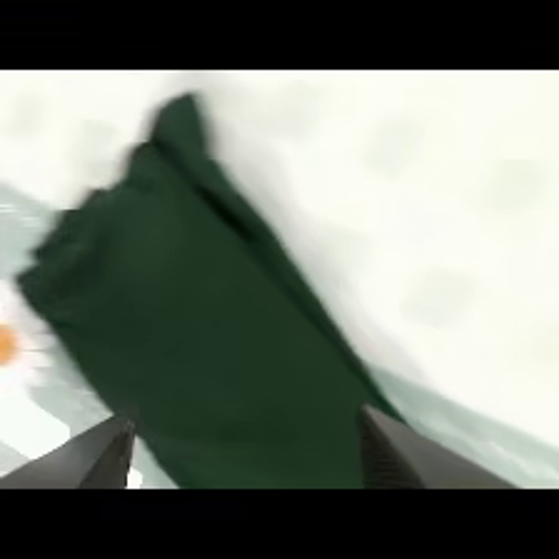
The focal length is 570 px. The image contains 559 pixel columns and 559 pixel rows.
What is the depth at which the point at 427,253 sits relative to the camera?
375 millimetres

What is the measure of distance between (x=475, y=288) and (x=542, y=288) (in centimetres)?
3.8

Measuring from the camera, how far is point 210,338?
16.68 inches

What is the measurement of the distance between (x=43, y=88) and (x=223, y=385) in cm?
29.7

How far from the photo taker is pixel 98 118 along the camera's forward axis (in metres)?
0.467

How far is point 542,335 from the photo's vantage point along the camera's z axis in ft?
1.159

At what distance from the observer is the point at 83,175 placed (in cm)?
47.9

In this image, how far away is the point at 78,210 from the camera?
0.476 meters

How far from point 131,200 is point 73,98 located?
113mm

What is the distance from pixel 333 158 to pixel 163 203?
0.423 feet

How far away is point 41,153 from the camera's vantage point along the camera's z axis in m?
0.496

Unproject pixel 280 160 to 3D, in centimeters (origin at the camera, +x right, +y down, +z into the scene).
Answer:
(2.7, -10.7, 40.9)

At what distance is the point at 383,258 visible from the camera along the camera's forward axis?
0.387m

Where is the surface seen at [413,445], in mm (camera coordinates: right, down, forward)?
(47, 37, 158)

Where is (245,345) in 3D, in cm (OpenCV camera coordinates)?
(0.2, 2.5, 41.5)

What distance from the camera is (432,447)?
15.7cm

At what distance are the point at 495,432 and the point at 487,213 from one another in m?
0.141

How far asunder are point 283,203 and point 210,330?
107 mm
